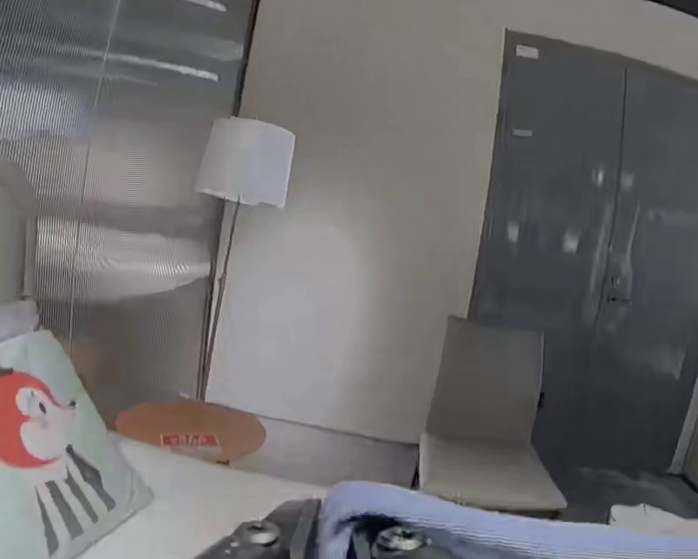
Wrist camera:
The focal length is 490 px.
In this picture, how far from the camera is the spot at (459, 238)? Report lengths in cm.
248.4 cm
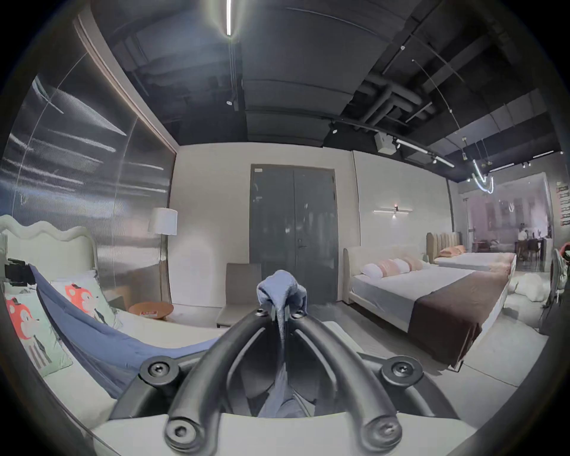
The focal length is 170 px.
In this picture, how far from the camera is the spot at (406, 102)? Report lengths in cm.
197.2 cm
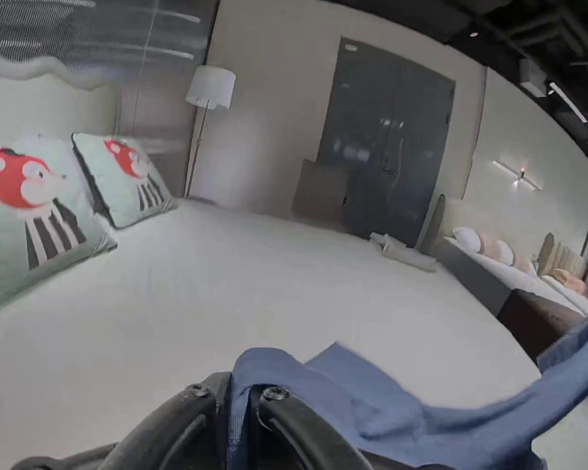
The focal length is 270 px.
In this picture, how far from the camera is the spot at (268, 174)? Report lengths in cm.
283.7 cm
